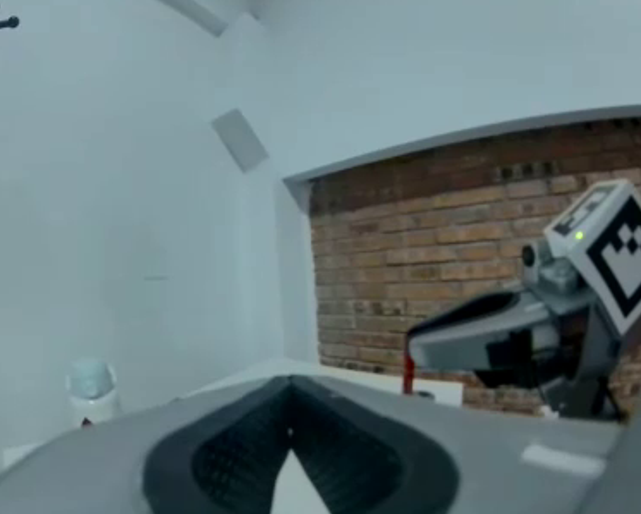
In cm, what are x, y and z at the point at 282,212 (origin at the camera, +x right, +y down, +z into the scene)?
(-13.3, -16.1, 91.2)

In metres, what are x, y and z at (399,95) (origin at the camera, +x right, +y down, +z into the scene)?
(0.258, -0.496, 0.724)

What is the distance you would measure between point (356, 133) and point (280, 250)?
1.515 ft

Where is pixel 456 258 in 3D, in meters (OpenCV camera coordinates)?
(0.427, 0.007, 0.788)

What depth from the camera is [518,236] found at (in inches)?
27.56

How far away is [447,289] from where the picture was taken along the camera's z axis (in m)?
0.799

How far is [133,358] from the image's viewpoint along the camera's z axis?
1.737ft

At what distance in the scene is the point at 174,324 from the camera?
64.9cm

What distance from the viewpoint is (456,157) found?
781 millimetres

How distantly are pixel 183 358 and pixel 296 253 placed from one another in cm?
52.8

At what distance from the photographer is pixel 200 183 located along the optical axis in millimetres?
765

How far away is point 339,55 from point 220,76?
1.513 ft

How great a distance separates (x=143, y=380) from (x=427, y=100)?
1120 mm

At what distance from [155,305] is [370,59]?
103.2cm

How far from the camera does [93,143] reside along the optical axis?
465mm

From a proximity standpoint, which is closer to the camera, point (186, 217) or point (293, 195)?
point (186, 217)

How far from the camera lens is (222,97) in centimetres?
82.1

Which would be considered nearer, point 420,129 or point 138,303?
point 138,303

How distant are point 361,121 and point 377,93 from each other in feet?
0.348

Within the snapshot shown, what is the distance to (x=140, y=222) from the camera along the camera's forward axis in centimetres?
58.0

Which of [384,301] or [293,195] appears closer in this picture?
[384,301]
